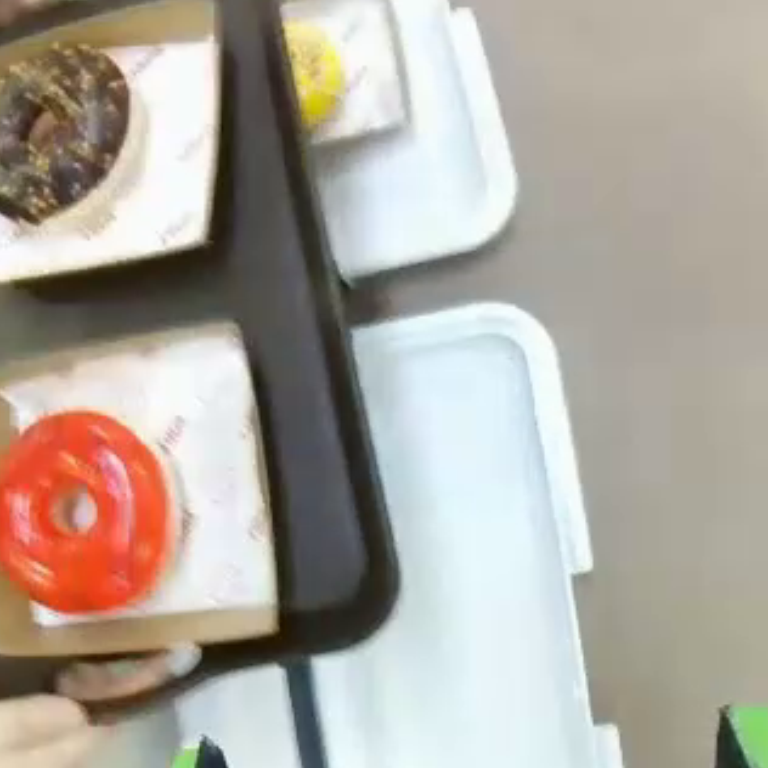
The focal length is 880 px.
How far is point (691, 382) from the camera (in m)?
0.550
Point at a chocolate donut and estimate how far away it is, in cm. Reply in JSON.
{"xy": [54, 120], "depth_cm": 37.1}
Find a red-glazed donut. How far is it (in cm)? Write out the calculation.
Pixel: (66, 458)
Endpoints: (73, 411), (86, 610)
Apparent size = √((86 - 73)² + (610 - 411)²) = 199 px
Real size ≈ 8.6 cm
Depth = focal length × real size / apparent size = 880 × 8.6 / 199 = 38.0 cm
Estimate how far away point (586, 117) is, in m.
0.567
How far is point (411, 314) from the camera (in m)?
0.584
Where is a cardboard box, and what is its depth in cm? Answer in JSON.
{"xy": [13, 630], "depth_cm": 38.3}
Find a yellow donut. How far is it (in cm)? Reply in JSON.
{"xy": [319, 59], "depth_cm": 57.6}
